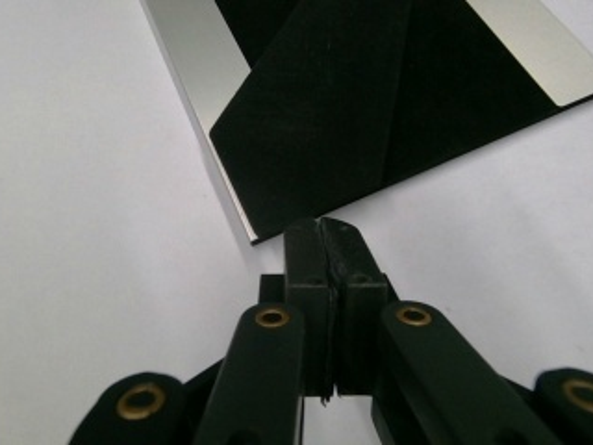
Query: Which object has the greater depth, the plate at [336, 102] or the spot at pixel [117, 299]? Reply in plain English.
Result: Comparing how far the plate at [336, 102] and the spot at pixel [117, 299] are from the camera, the farther is the plate at [336, 102].
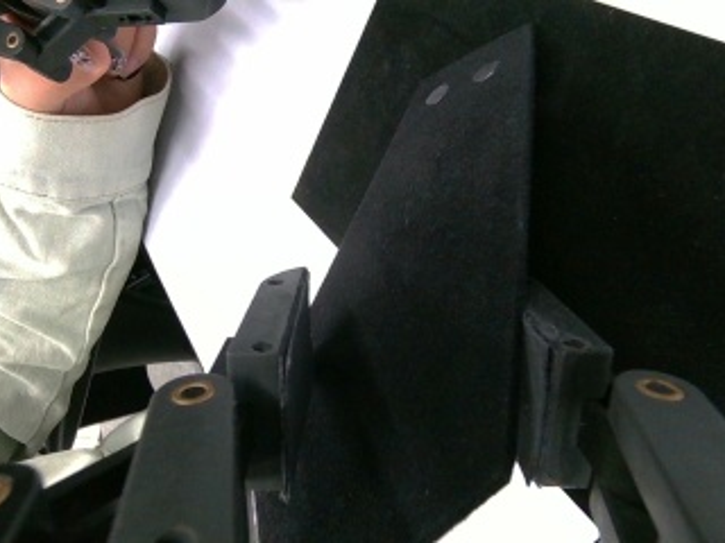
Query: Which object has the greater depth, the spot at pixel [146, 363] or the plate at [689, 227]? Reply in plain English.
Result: Comparing how far the spot at pixel [146, 363] and the plate at [689, 227] are from the camera, the farther is the spot at pixel [146, 363].
